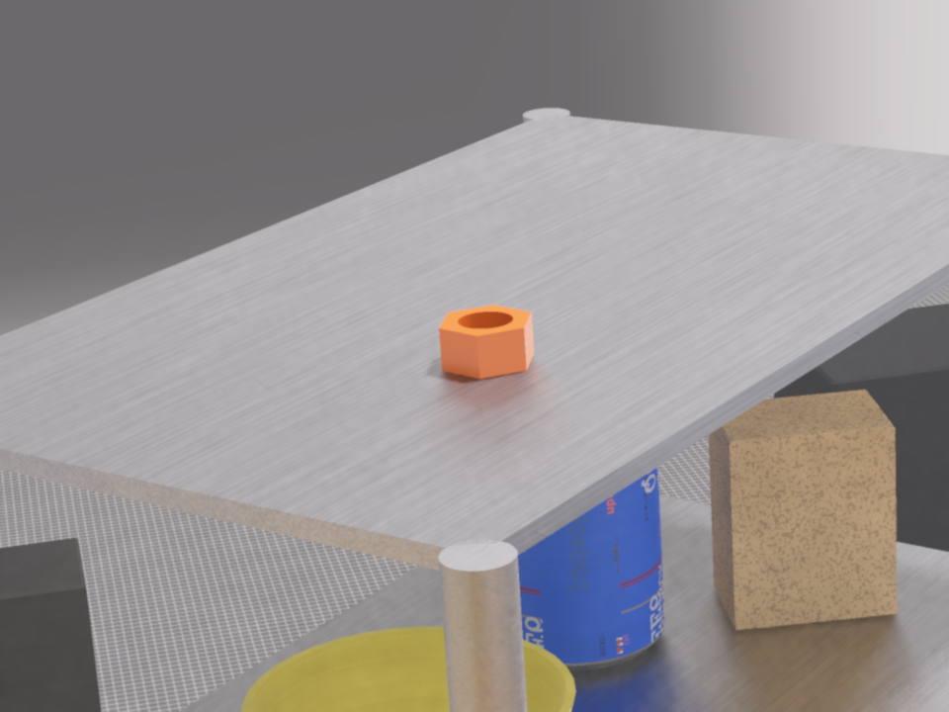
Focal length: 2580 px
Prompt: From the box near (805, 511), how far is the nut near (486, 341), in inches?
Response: 9.2in

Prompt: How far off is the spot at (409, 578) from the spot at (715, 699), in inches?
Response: 6.5in

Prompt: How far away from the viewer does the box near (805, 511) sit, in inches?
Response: 37.5in

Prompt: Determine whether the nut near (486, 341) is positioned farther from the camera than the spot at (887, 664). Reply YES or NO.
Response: NO

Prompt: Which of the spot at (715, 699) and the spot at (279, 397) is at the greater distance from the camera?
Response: The spot at (715, 699)

